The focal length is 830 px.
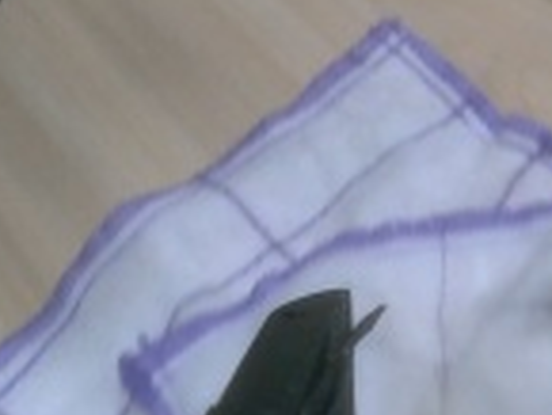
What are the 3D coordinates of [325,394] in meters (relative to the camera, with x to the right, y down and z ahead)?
(0.005, 0.018, 0.079)

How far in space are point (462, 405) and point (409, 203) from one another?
0.085 m

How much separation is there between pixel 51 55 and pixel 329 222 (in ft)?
0.413

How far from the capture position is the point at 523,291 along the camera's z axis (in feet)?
0.655

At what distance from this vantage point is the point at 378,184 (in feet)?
0.867

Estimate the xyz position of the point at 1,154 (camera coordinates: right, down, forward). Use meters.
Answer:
(-0.085, -0.016, 0.290)

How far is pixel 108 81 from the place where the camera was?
308 millimetres

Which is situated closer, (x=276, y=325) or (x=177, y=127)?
(x=276, y=325)

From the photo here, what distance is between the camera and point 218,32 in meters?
0.321

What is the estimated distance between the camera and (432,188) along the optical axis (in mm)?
261

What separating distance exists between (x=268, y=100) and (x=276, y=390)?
0.740ft

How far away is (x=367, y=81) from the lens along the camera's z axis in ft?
0.977

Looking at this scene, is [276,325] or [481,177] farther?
[481,177]

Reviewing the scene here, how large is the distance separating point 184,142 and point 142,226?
3.6cm

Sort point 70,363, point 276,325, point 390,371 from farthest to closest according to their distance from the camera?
point 70,363
point 390,371
point 276,325

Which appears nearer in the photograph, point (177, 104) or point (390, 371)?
point (390, 371)

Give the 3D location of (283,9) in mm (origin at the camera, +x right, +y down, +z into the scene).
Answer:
(5, -74, 327)

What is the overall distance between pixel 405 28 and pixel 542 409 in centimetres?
17.3

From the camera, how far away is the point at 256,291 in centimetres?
23.8

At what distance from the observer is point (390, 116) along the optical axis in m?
0.286

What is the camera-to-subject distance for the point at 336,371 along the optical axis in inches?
3.28

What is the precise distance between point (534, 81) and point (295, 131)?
0.088 m

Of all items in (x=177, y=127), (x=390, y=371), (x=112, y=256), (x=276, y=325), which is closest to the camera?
(x=276, y=325)
